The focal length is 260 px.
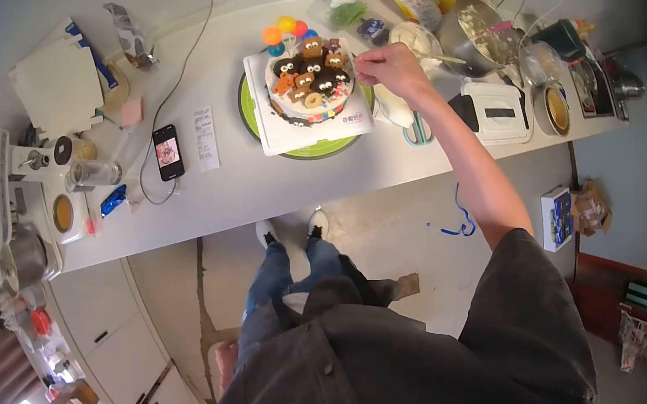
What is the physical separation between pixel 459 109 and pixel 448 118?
379 mm

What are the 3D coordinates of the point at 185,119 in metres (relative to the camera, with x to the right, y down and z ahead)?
(-0.370, -0.223, 0.606)

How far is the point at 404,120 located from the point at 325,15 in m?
0.389

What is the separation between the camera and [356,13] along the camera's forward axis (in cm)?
60.4

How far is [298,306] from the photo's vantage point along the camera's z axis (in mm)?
488

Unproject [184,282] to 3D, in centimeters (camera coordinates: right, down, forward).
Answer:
(-83.8, 48.7, 136.8)

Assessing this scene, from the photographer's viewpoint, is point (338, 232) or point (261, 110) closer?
point (261, 110)

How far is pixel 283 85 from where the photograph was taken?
1.350ft

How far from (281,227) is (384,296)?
3.109 ft

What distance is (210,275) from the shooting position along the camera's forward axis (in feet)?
4.709

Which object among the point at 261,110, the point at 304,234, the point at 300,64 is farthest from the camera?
the point at 304,234

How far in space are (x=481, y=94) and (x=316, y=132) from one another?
17.47 inches

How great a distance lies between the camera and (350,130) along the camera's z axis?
52.7 centimetres

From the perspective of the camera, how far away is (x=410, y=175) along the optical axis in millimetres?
708

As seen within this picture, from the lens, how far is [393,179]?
702mm

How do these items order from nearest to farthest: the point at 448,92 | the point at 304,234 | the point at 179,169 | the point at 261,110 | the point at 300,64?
the point at 300,64 < the point at 261,110 < the point at 179,169 < the point at 448,92 < the point at 304,234

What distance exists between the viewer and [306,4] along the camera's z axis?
617 millimetres

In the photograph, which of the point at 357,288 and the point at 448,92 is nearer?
the point at 357,288

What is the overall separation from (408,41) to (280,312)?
78.7 centimetres

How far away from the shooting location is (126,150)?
1.932ft

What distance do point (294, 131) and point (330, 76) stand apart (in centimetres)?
13.8

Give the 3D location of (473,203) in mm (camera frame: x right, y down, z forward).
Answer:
(211, 1, 323)

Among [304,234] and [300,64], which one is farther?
[304,234]
